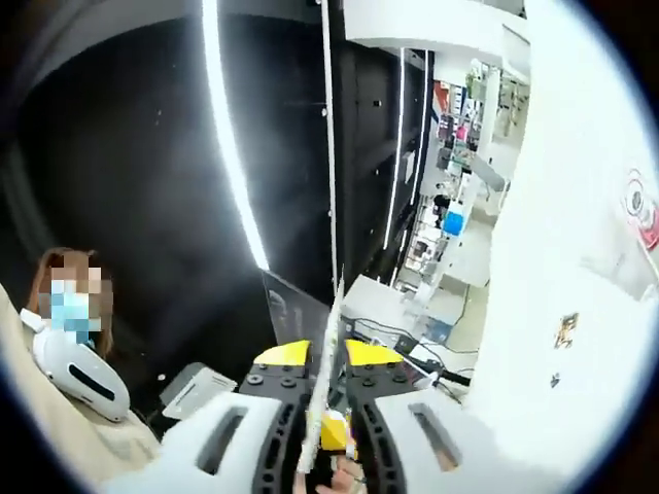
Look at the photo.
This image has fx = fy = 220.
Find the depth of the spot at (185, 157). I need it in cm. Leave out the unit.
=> 139.8
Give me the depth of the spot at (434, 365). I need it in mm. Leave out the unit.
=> 616
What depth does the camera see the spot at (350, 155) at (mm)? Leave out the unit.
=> 3003
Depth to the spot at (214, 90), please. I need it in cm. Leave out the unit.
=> 111.2
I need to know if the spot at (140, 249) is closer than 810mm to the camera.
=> No.
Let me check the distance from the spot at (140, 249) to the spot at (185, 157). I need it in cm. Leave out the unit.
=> 84.7
